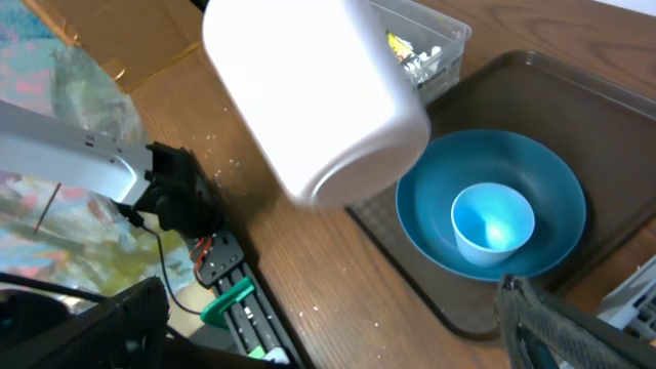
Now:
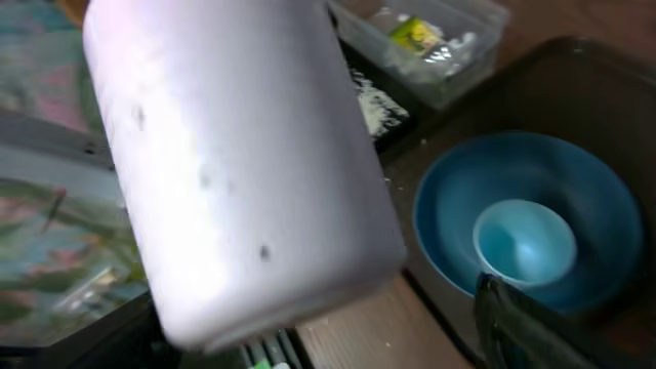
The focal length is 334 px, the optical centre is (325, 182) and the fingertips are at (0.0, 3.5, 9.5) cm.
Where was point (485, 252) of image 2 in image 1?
[460, 227]
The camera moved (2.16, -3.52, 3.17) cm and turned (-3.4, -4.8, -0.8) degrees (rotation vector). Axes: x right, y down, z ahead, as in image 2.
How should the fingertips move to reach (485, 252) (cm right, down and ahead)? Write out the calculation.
Same point in image 1: (460, 227)
Lens distortion: small
Without the rotation = (460, 227) rotated by (3.4, 4.8, 0.8) degrees = (492, 210)
Parallax in y = 210 - 252 = -42 px
Pixels from centre = 210 - 182 = 28 px
Depth = (focal length × move down - pixels from centre × move ahead) / parallax = (334 × (-3.52) - 28 × 3.17) / (-42) = (-1175.68 - 88.76) / (-42) = -1264.44 / (-42) = 30.1 cm
Right of the camera ≈ 14.6 cm
Down from the camera ≈ 6.4 cm
From the fingertips = (right, down, depth) - fingertips = (14.6, 6.4, 30.1) - (0.0, 3.5, 9.5) = (14.6, 2.9, 20.6) cm
Between the fingers? no
